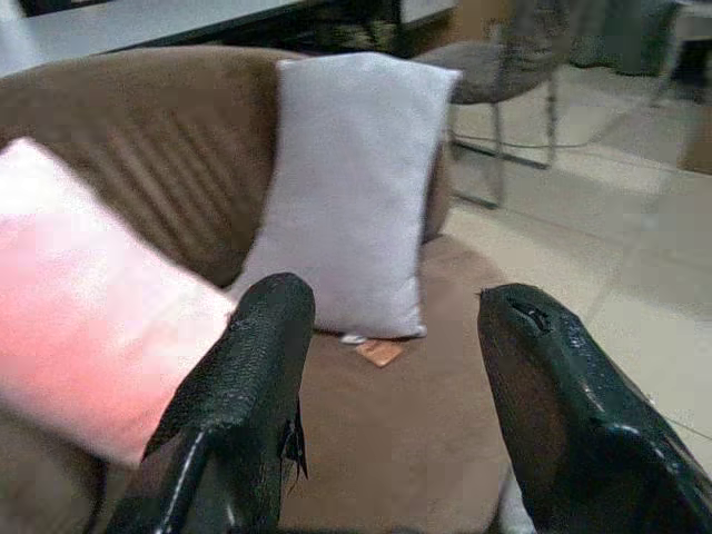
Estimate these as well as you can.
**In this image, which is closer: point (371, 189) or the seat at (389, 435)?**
The nearer one is the seat at (389, 435).

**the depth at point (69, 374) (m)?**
It's 0.443 meters away.

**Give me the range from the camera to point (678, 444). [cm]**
The camera is 6.2 centimeters from point (678, 444).

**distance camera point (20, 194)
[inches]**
About 19.1 inches.

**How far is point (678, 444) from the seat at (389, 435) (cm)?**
I'd say 49.6 centimeters.

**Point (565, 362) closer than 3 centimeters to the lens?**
no

